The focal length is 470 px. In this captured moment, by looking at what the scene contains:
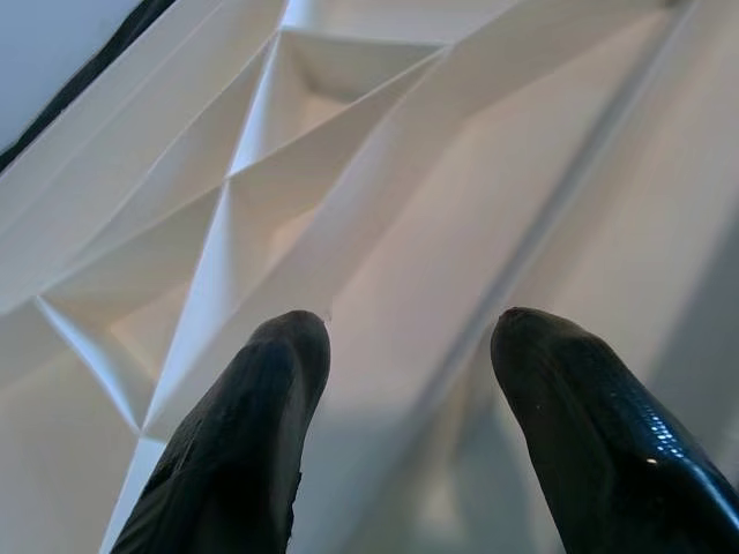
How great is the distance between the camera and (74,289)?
6.35 inches

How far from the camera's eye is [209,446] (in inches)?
2.41

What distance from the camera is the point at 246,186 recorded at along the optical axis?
0.495ft

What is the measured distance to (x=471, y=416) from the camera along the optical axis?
0.338ft

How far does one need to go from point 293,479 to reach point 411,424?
36 mm

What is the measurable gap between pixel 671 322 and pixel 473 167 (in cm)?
6.5

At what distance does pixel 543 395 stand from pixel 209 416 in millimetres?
54

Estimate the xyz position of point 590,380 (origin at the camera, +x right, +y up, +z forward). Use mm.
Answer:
(32, -16, 69)

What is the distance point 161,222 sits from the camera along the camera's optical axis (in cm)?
15.6

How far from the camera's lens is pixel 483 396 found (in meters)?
0.104

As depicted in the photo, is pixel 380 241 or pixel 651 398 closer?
pixel 651 398

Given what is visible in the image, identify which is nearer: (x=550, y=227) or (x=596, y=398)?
(x=596, y=398)

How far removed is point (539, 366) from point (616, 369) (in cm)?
1.3

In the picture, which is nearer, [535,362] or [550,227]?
[535,362]

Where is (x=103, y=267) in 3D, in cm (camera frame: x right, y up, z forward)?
(-9.4, 0.3, 16.0)

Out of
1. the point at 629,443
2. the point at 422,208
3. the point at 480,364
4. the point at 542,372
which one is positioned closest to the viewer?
the point at 629,443

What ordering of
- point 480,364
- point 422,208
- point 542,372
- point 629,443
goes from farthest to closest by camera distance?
point 422,208
point 480,364
point 542,372
point 629,443

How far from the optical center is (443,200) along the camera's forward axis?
0.136 metres

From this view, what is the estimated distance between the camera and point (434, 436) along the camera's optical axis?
10.4cm

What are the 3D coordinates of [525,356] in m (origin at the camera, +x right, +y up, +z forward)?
(0.028, -0.015, 0.086)

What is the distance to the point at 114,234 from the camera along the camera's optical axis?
15.9 cm

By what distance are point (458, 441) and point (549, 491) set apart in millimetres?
26
